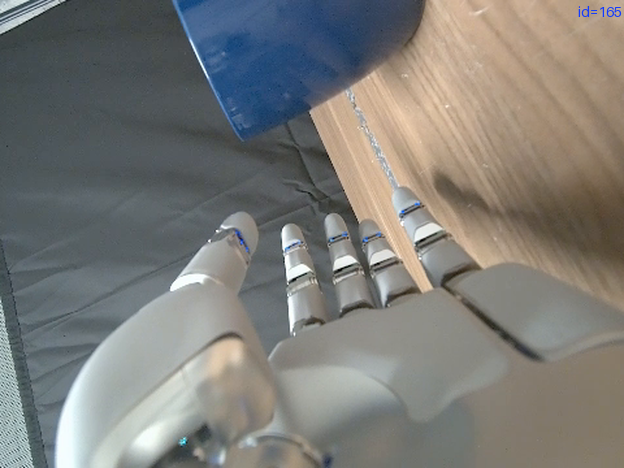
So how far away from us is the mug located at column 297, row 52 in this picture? 4.9 inches
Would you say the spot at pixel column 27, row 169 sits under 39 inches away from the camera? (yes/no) yes
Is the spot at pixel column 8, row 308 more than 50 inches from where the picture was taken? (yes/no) no
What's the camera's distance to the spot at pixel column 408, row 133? 8.2 inches
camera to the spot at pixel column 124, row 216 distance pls 25.0 inches
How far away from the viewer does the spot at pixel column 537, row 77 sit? 4.0 inches
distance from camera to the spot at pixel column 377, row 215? 15.2 inches
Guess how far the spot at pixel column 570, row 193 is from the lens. 4.2 inches
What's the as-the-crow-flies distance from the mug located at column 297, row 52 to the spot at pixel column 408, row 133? 4.4 inches
